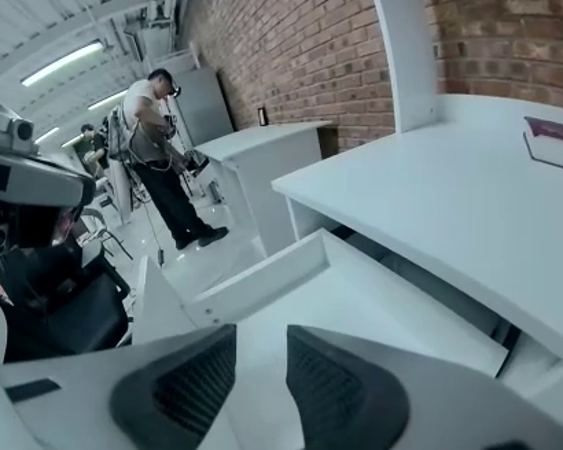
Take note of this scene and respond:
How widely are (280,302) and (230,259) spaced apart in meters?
1.129

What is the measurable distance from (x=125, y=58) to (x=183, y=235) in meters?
3.882

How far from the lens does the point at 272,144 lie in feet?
3.057

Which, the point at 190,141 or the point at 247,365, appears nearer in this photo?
the point at 247,365

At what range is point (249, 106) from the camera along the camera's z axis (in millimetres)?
1713

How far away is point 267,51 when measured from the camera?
1139 mm

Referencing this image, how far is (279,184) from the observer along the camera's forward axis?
13.97 inches

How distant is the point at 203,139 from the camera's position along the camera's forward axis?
2010 millimetres

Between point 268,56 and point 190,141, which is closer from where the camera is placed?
point 268,56

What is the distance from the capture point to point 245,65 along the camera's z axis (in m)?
1.427

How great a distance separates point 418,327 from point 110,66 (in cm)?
511.5

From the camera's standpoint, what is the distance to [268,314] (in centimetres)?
36.5

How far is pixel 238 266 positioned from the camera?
1.370m

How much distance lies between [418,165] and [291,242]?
95.8cm

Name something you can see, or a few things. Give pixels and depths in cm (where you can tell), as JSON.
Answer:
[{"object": "person", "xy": [157, 163]}, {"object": "drawer", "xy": [367, 306], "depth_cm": 34.4}]

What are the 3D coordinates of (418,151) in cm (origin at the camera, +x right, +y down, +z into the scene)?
(26.0, -13.6, 35.0)

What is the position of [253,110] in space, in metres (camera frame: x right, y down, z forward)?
(-0.234, -1.021, 1.691)
